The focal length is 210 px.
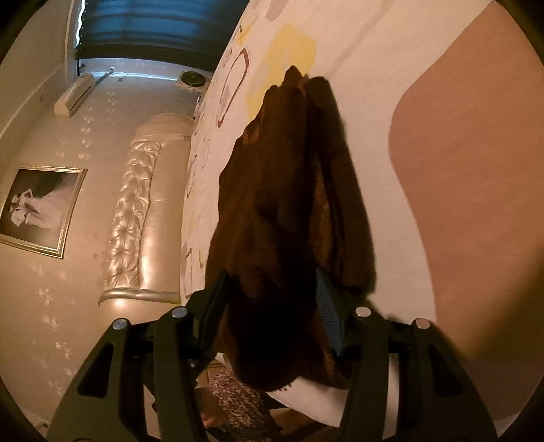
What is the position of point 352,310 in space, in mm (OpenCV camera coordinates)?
(34, 39, 78)

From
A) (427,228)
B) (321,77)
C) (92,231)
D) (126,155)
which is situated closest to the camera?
(427,228)

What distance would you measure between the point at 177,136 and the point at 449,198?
1.895 metres

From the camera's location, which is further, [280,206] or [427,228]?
[280,206]

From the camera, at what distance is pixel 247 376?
0.108 m

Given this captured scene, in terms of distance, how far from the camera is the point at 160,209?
1.301 metres

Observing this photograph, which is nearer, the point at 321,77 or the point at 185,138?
the point at 321,77

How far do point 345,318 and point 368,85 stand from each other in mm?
150

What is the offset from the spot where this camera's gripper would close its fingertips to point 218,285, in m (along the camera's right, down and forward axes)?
(-0.029, -0.002, -0.026)

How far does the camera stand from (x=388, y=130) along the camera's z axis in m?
0.107

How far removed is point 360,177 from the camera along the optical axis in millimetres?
127

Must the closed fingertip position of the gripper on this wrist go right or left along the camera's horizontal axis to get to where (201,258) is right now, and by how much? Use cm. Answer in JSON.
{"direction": "left", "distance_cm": 22.2}

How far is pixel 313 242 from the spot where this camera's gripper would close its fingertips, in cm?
3.3

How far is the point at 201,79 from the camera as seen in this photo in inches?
88.37

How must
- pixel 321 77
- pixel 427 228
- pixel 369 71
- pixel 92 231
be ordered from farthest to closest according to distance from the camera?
1. pixel 92 231
2. pixel 321 77
3. pixel 369 71
4. pixel 427 228

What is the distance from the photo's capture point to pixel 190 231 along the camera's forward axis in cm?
92.0

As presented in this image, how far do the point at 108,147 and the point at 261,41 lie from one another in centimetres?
205.8

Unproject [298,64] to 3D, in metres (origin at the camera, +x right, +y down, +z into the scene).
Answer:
(0.033, -0.193, 0.208)

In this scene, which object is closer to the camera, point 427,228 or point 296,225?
point 427,228

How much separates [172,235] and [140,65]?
2.851 metres

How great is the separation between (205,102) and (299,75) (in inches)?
56.68

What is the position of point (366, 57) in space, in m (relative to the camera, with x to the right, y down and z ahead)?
(0.075, -0.128, 0.116)

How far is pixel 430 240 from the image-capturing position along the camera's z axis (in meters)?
0.081

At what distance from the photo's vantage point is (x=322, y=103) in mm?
159

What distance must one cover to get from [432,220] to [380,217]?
3.4 centimetres

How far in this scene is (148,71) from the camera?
2.159 meters

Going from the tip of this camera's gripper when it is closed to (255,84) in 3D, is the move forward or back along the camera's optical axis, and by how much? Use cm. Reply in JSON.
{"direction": "forward", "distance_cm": 21.4}
